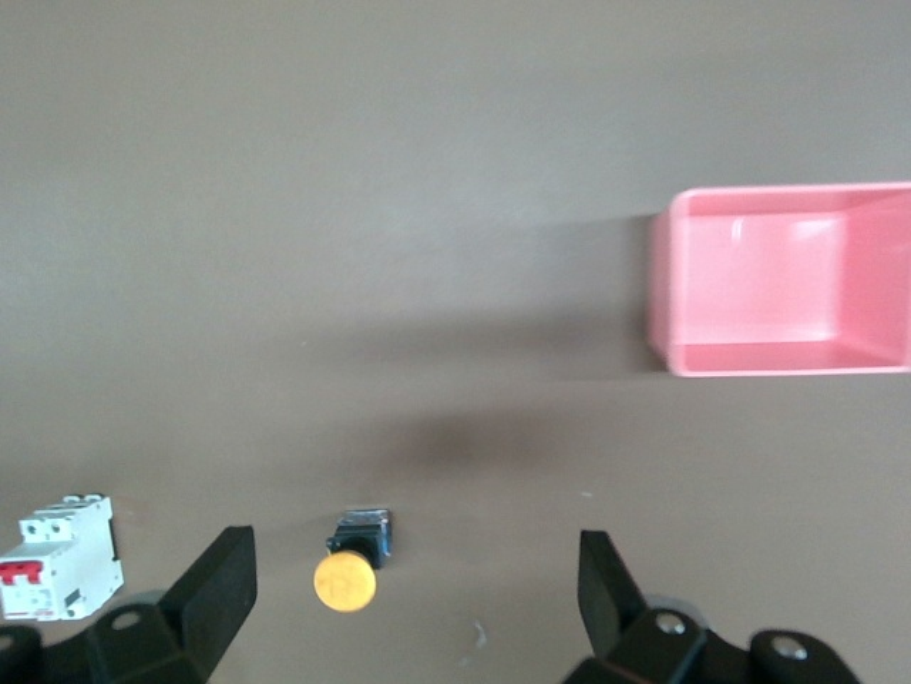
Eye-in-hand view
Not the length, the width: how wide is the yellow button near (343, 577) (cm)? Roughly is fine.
That'd be about 4 cm.

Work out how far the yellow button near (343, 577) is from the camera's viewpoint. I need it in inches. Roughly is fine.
13 in or so.

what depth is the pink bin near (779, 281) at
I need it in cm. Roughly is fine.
Close to 39 cm.

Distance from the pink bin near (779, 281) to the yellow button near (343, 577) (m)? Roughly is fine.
roughly 0.35 m

